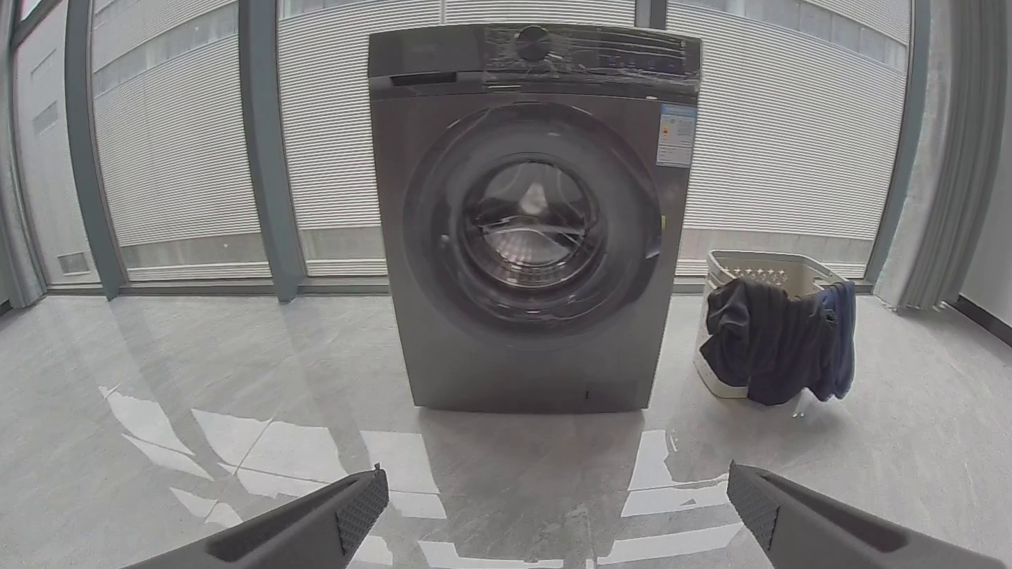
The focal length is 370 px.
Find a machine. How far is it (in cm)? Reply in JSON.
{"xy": [529, 152], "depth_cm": 60.7}
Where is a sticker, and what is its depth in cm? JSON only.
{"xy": [678, 119], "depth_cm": 57.9}
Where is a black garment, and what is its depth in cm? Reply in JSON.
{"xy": [771, 342], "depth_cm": 75.6}
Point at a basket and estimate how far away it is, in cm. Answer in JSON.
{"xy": [799, 275], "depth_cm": 99.1}
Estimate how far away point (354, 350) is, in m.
1.09
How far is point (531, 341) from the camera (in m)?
0.77
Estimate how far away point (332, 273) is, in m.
1.48
